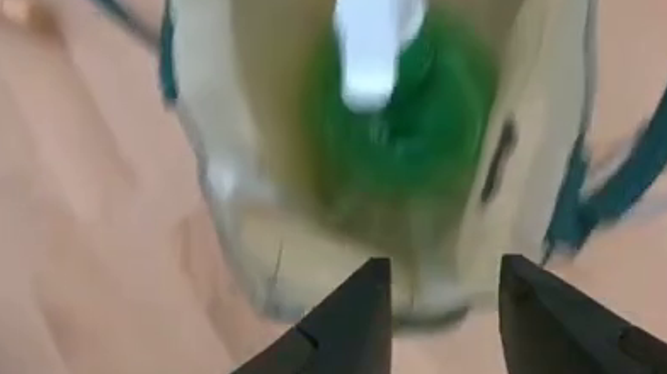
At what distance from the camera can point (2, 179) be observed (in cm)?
36.0

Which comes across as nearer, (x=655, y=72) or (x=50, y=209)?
(x=655, y=72)

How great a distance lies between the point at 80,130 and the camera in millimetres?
345

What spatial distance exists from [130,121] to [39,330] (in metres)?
0.135

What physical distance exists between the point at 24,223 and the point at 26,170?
0.032 metres

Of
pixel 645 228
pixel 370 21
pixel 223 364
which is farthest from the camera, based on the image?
pixel 223 364

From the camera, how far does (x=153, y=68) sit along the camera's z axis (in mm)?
333

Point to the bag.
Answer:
(266, 218)

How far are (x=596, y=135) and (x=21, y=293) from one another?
13.38 inches

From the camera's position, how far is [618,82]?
0.843ft

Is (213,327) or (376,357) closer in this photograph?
(376,357)

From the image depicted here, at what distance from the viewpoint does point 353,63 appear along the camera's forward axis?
139 mm

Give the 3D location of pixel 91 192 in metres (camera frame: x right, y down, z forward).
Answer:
(-0.141, 0.003, 0.340)

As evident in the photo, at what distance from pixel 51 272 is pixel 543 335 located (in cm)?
33.2

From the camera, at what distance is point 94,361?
1.093 feet

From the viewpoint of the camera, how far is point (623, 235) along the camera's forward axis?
0.252 m

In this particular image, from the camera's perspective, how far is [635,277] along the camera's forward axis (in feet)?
0.819

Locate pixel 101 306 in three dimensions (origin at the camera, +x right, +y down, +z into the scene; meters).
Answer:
(-0.132, 0.069, 0.334)
